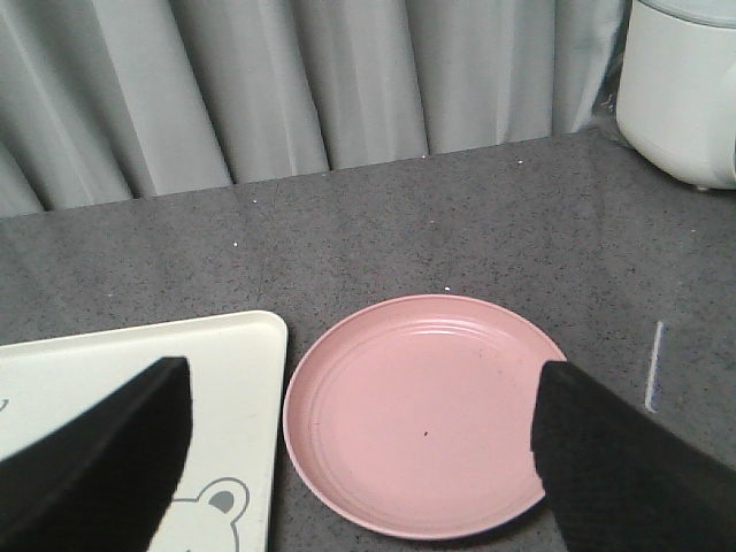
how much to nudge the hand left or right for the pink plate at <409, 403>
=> 3.3 cm right.
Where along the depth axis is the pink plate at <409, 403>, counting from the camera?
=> 41.5 cm.
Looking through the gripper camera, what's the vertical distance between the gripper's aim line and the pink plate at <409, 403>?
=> 17.6 cm down.
